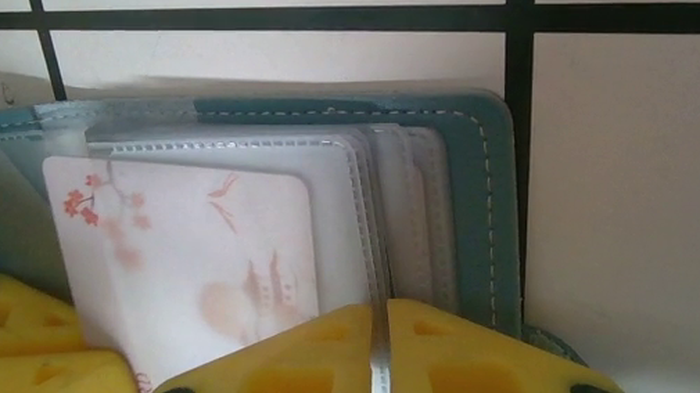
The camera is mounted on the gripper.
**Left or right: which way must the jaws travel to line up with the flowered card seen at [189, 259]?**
Left for the flowered card seen at [189, 259].

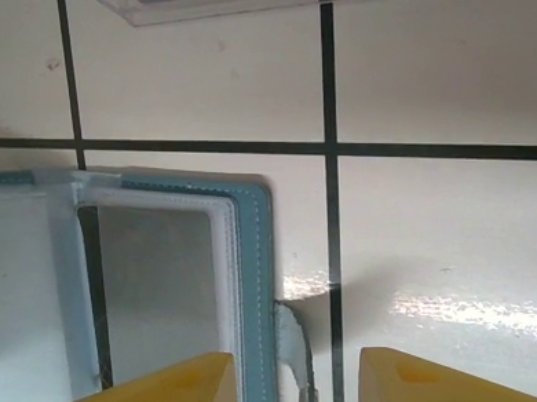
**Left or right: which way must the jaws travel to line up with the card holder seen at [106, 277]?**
Left for the card holder seen at [106, 277].

